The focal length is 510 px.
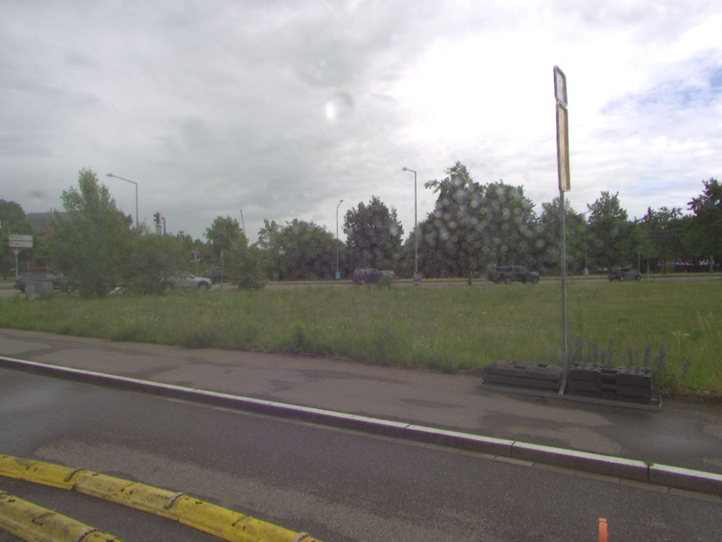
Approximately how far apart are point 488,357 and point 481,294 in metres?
21.7

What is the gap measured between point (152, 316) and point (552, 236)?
240 feet

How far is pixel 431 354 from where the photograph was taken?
766cm

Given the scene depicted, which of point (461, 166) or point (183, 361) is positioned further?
point (461, 166)

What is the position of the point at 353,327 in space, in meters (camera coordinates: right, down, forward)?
(-0.18, 1.16, 11.00)

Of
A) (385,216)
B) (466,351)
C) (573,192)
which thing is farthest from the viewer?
(385,216)

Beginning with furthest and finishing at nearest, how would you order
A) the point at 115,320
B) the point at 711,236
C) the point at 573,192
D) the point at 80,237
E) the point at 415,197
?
the point at 711,236
the point at 415,197
the point at 80,237
the point at 115,320
the point at 573,192

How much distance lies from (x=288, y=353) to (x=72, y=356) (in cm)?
381

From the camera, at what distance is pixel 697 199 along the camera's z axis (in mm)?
54833

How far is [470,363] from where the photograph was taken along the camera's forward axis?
7262 mm

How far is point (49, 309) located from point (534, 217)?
6536 centimetres

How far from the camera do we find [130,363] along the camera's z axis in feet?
26.4

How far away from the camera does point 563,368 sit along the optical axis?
250 inches

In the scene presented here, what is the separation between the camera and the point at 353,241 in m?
70.6

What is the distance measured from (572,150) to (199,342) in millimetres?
6987

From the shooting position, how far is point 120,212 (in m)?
25.6

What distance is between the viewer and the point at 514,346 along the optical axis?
26.5ft

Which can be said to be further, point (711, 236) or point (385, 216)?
point (385, 216)

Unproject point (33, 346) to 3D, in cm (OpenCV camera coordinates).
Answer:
(-649, 143, 1002)

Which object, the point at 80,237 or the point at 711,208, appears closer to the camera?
the point at 80,237

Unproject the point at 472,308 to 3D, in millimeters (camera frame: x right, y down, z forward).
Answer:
(4259, 1353, 19611)

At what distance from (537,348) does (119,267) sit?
2095 cm

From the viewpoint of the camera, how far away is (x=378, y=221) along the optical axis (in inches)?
2621
